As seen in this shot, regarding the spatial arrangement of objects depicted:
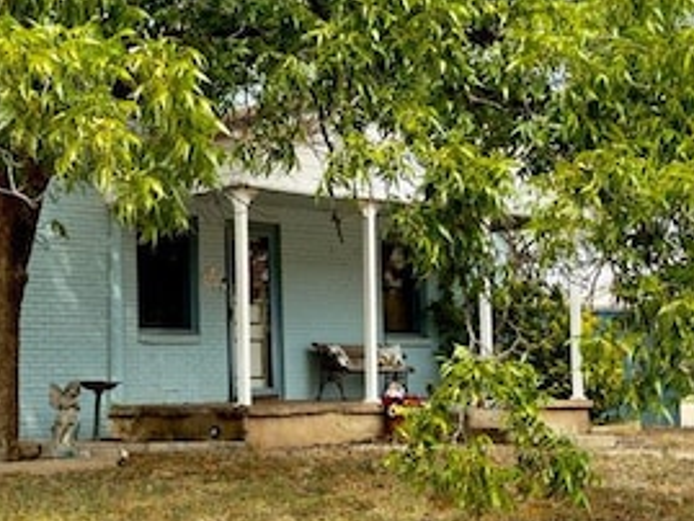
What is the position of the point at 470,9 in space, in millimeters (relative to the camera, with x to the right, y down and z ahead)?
(636, -1288, 6906)

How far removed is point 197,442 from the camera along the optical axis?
45.8ft

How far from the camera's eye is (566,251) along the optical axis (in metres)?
6.66

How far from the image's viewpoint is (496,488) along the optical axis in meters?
6.76

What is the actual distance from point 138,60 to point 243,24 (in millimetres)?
1937

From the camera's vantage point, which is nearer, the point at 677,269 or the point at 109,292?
the point at 677,269

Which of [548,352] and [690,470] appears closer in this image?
[548,352]

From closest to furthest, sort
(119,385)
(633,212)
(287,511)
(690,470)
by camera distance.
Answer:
(633,212) → (287,511) → (690,470) → (119,385)

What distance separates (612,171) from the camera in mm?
6213

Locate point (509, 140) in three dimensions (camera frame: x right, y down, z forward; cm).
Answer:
(87, -64, 718)

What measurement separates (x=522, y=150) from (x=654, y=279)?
1.13 m

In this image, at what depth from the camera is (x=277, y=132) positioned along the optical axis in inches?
362

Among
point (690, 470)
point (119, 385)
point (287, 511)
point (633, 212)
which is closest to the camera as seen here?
point (633, 212)

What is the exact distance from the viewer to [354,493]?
9.80m

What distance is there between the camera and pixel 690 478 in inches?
446

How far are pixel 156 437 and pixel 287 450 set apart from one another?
5.11ft

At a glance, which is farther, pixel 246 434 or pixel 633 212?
pixel 246 434

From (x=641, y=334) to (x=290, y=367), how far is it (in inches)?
394

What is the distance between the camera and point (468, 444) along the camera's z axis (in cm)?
692

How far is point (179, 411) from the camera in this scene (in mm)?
14197

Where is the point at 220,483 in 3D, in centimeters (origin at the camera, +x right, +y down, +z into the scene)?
(-98, 174, 1050)

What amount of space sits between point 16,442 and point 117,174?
19.0 ft

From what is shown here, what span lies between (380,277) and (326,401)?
2.22 m
